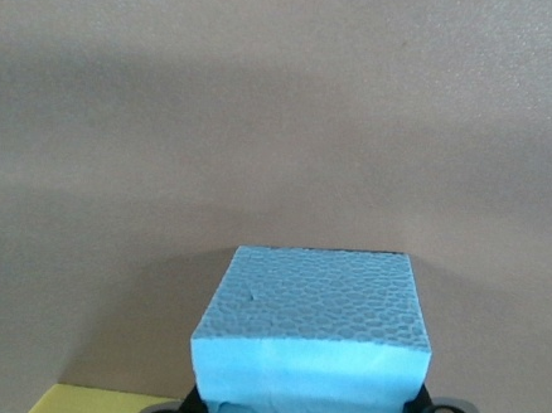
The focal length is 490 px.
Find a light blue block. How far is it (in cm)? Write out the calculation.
Location: (310, 344)
Opposite edges: (194, 371), (426, 369)
Span in the image = sqrt((426 - 194)^2 + (371 - 369)^2) = 232 px
True span: about 5.7 cm
Distance = focal length * true span / span in the image = 490 * 5.7 / 232 = 12.0 cm
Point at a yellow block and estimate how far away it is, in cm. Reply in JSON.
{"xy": [109, 412], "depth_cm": 17.6}
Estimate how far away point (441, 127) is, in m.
0.163
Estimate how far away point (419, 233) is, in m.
0.172
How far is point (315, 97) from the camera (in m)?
0.159
